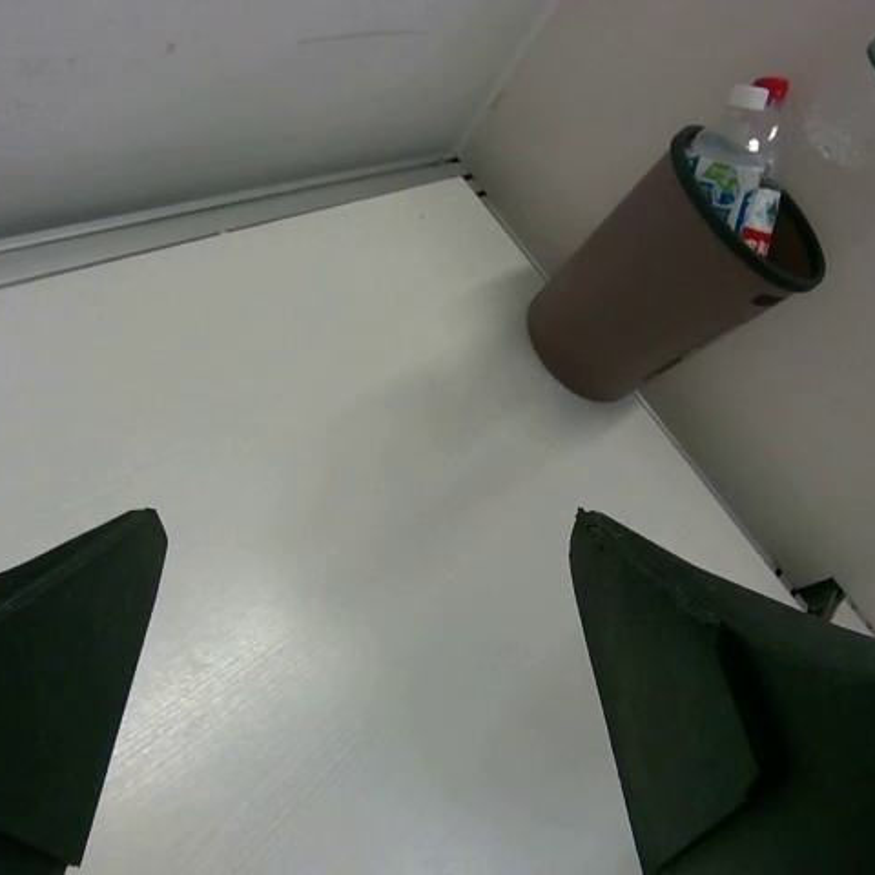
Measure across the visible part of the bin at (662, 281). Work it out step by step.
Actual span ~ 16.2 cm
Opposite edges: (601, 224), (724, 330)
Span in pixels = sqrt((724 - 601)**2 + (330 - 224)**2) = 162 px
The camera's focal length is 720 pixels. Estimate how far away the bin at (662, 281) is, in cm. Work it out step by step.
Distance = focal length * actual span / span in pixels = 720 * 16.2 / 162 = 72.0 cm
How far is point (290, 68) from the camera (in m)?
0.635
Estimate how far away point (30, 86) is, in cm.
48.4
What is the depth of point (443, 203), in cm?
85.6
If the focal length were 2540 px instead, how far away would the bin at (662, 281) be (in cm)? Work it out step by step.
Distance = focal length * actual span / span in pixels = 2540 * 16.2 / 162 = 254.0 cm
